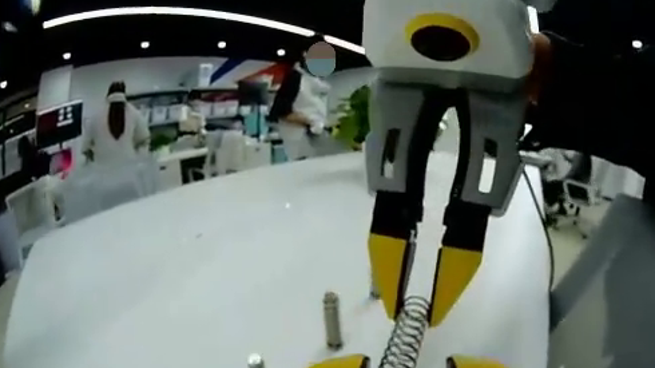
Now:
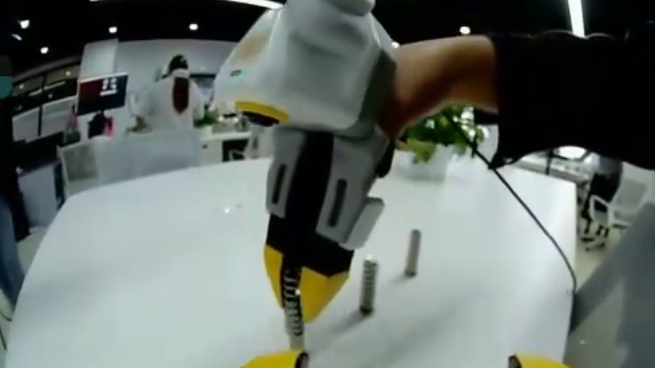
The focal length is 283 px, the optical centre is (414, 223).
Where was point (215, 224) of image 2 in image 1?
[174, 260]
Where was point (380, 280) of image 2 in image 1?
[343, 312]
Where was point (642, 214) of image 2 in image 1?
[615, 208]
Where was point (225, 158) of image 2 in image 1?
[184, 179]
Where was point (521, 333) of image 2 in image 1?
[499, 349]
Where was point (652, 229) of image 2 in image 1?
[629, 224]
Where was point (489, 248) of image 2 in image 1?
hidden
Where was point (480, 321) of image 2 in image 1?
[454, 342]
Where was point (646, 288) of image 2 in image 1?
[627, 289]
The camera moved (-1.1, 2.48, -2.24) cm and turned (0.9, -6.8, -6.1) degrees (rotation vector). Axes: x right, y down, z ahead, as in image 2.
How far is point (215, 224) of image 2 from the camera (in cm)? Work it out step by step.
Match in image 1: (174, 260)
Lens distortion: too large to triangulate
Estimated depth ≈ 40.5 cm
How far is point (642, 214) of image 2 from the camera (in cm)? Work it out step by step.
Match in image 1: (615, 208)
Lens distortion: too large to triangulate
Estimated depth ≈ 27.7 cm
